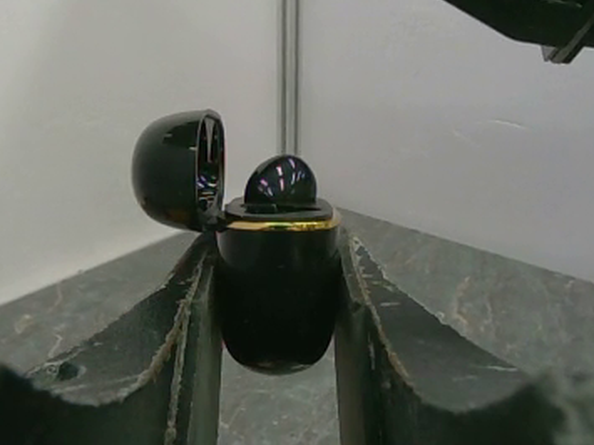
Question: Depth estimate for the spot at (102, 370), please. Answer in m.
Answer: 0.078 m

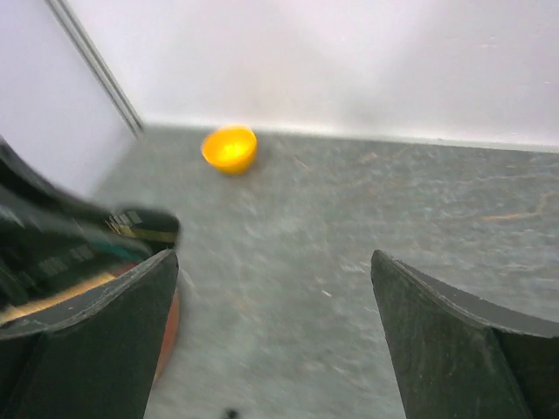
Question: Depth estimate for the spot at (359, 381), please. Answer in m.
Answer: 0.429 m

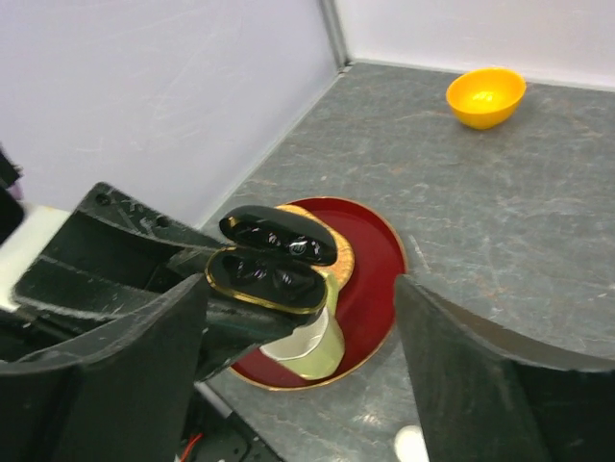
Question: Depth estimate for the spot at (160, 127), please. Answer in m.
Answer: 0.651 m

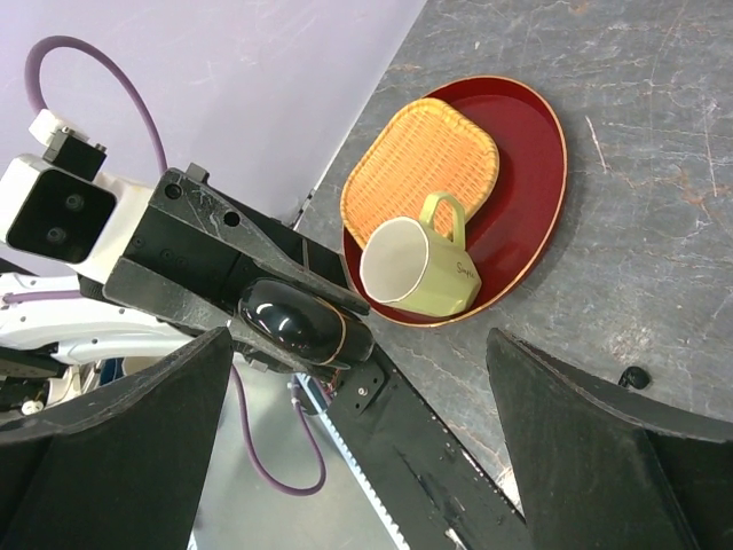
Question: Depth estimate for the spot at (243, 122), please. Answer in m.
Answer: 0.692 m

